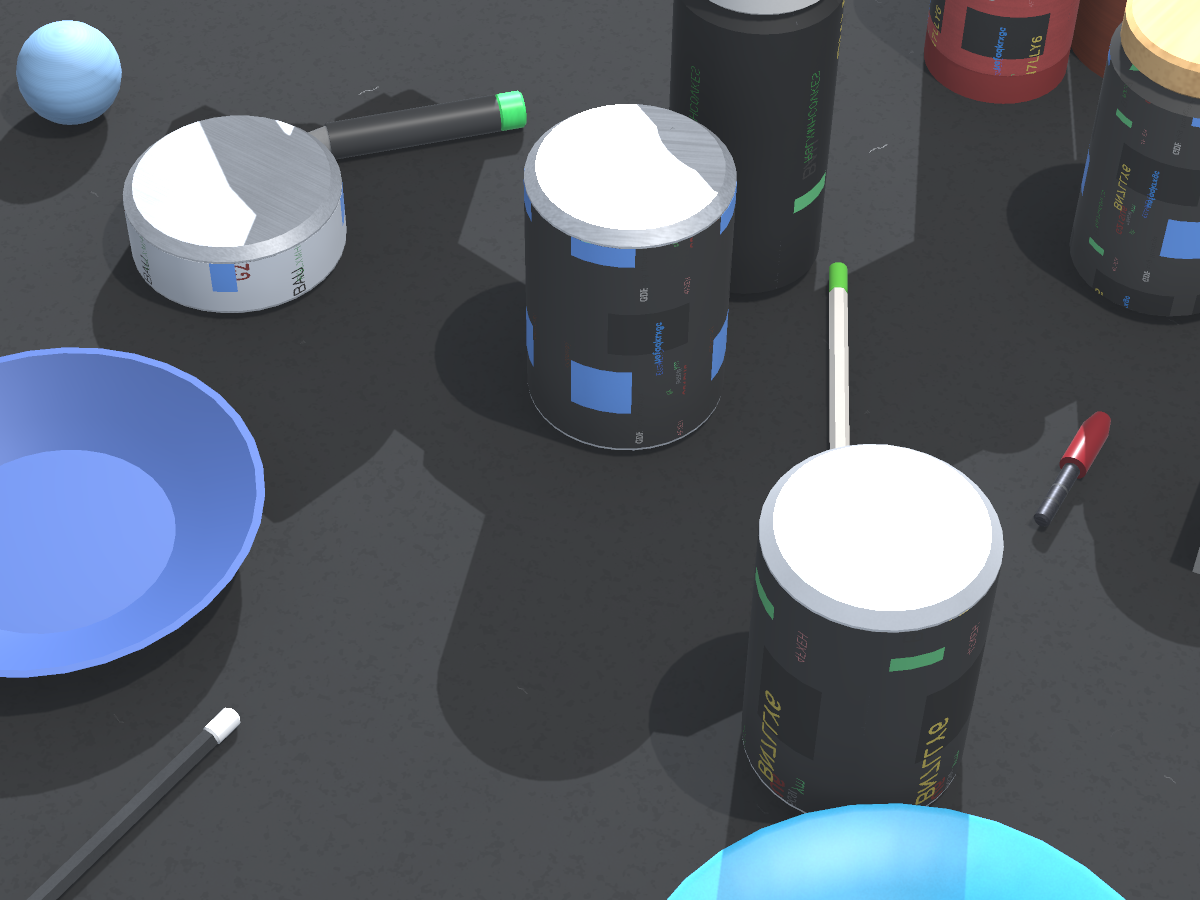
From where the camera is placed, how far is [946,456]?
35.77 inches

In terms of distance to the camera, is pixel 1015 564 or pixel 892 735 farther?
pixel 1015 564

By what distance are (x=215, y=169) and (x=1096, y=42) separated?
1.243 ft

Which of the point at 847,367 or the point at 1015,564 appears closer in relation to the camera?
the point at 1015,564

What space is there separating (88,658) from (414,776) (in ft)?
0.377

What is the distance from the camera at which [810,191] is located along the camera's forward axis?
3.057 ft

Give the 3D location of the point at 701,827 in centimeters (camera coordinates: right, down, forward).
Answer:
(3.3, 12.3, 79.8)

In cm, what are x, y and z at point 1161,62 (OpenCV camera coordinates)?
(20.0, -13.8, 87.4)

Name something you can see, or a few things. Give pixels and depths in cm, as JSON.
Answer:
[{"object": "marker", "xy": [423, 125], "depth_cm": 101.3}]

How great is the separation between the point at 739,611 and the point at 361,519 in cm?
14.1

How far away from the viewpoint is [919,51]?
106.9 centimetres

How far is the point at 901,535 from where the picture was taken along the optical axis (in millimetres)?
738

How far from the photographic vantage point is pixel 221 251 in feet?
3.052

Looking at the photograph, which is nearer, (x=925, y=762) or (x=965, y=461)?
(x=925, y=762)

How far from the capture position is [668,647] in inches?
33.37

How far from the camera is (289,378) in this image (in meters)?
0.933

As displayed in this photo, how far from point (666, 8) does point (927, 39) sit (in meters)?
0.117

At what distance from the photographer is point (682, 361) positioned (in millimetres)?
877
